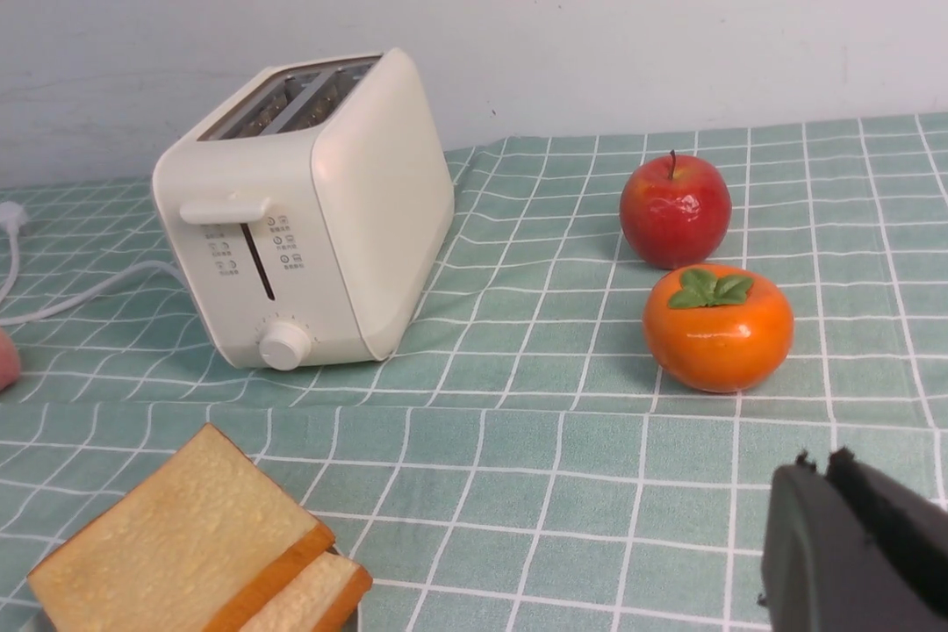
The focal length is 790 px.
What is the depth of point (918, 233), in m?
0.573
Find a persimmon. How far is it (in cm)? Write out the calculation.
Location: (720, 319)
Endpoints: (642, 313), (792, 343)
Span in pixels = √((792 - 642)² + (343 - 313)²) = 153 px
Actual span ≈ 8.5 cm
Distance = focal length · actual span / span in pixels = 790 · 8.5 / 153 = 43.9 cm
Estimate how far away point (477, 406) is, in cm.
50.6
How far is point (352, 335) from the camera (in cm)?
52.1
